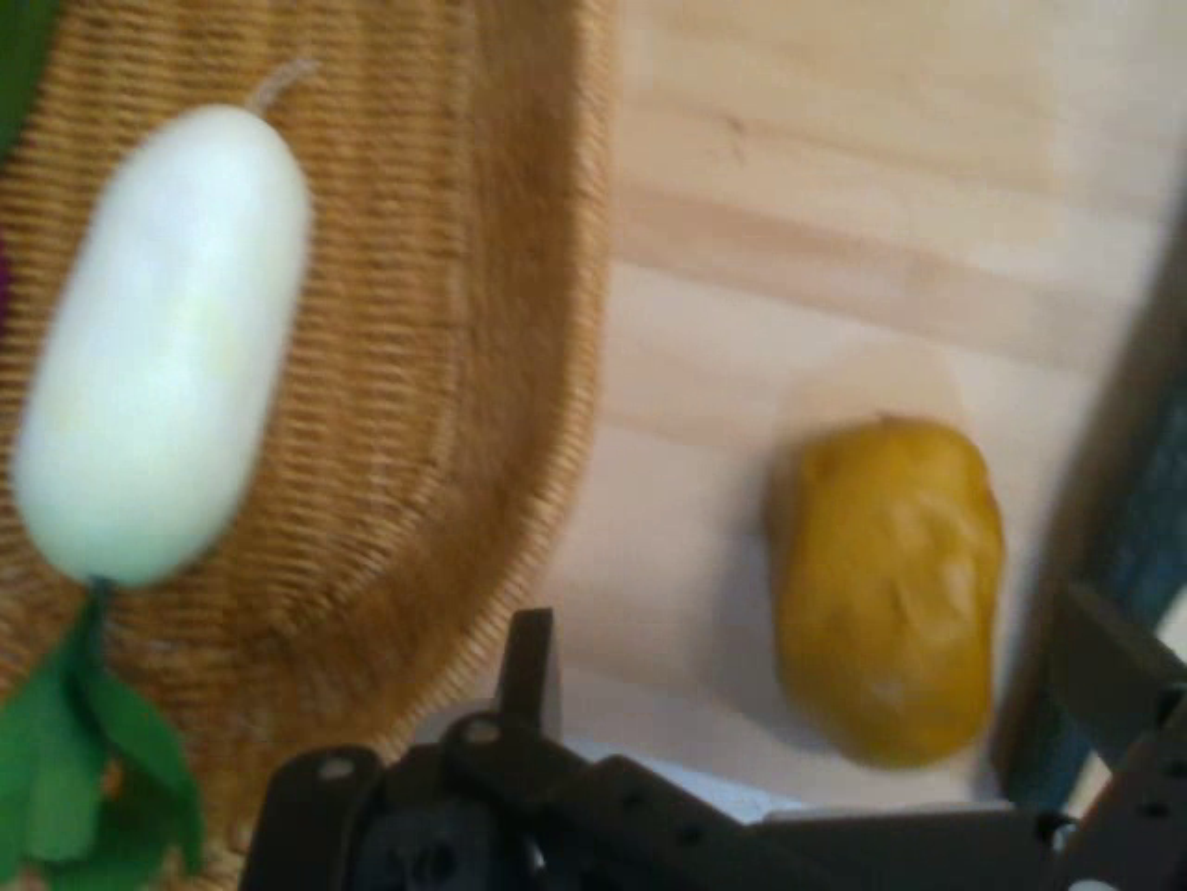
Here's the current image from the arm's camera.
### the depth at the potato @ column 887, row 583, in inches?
About 10.8 inches.

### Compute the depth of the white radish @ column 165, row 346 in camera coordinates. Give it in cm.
Maybe 27.4 centimetres.

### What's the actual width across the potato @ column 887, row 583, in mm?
55 millimetres wide.

